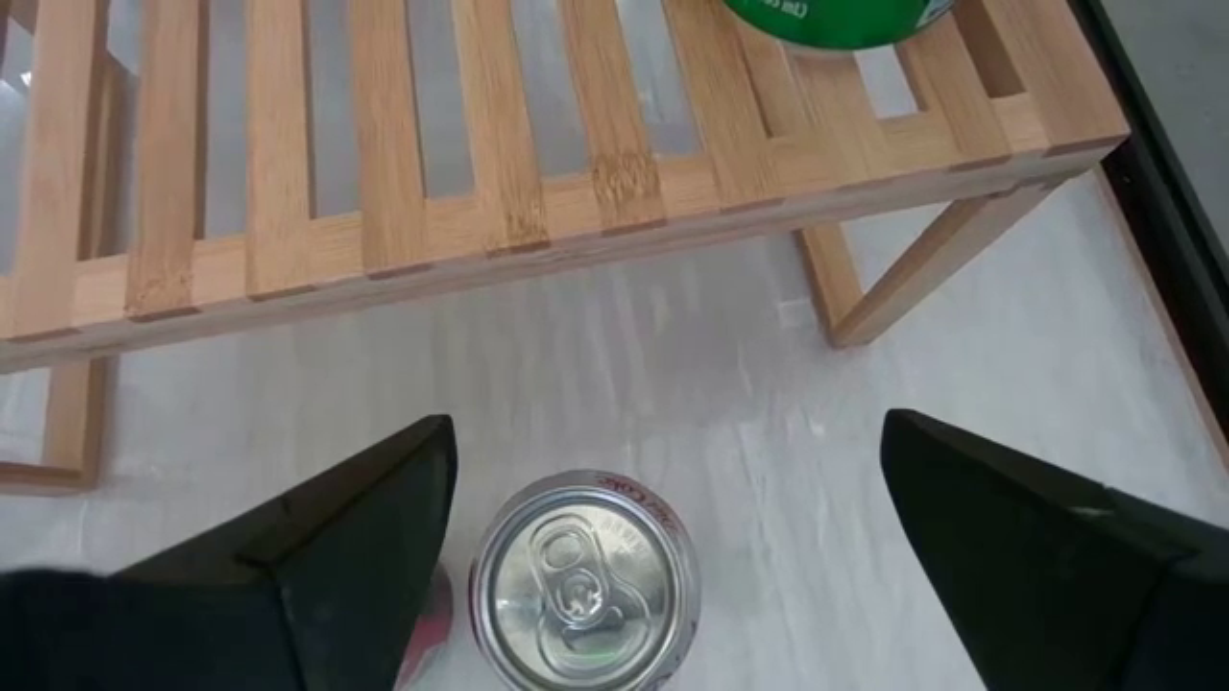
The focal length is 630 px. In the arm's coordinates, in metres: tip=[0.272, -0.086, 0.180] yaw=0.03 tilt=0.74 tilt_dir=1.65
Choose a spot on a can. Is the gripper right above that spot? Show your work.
Can: at (586, 574)
Where the gripper would land: (659, 498)
Offset right in the picture ~ -0.020 m
Offset up in the picture ~ -0.019 m
Picture right, in the arm's axes = (cos(yaw), sin(yaw)) = (cos(0.03), sin(0.03)) = (1.000, 0.030)
Picture up, in the arm's axes = (-sin(yaw), cos(yaw)) = (-0.030, 1.000)
Move = offset right * picture right + offset up * picture up = -0.020 * (1.000, 0.030) + (-0.019) * (-0.030, 1.000) = (-0.019, -0.020) m
Goal = tip + move = (0.272, -0.086) + (-0.019, -0.020) = (0.253, -0.106) m
Distance to move = sqrt((-0.019)**2 + (-0.020)**2) = 0.028 m
Lined up (within 0.02 m)? 0.028 >= 0.02, so no
